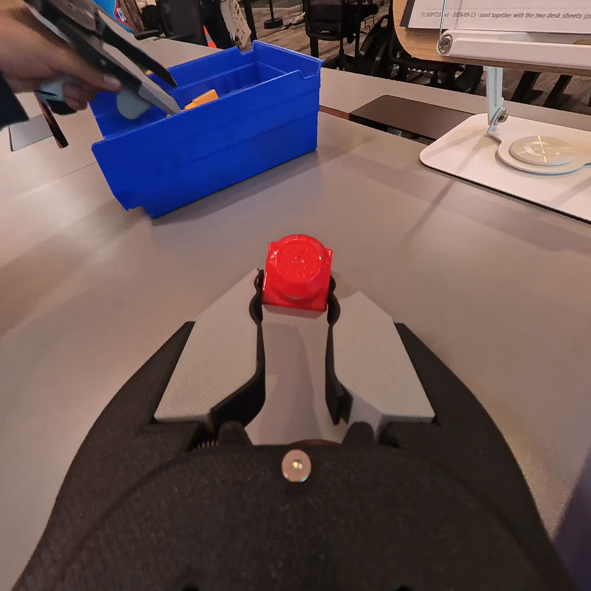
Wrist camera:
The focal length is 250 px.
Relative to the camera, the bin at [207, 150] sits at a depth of 30.4 centimetres.
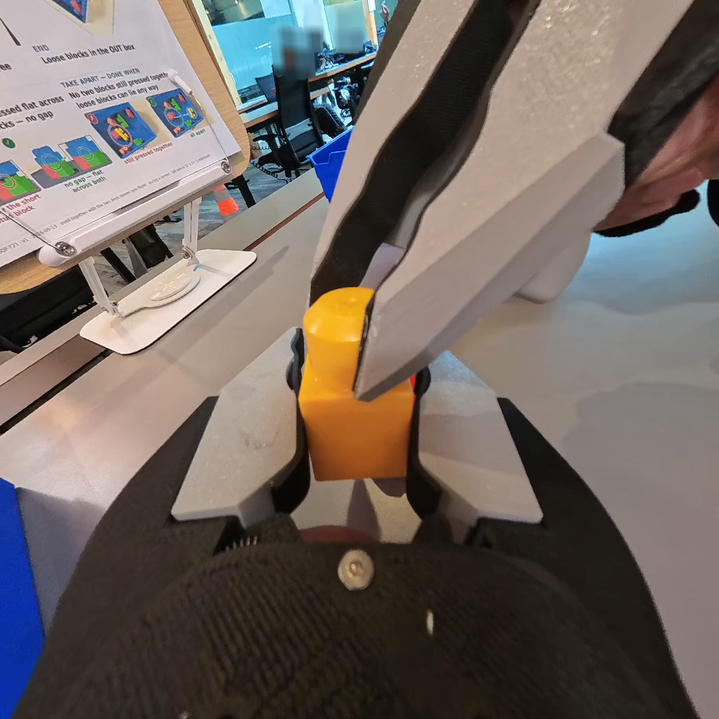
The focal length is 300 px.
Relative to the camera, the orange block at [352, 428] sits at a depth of 9.1 centimetres.
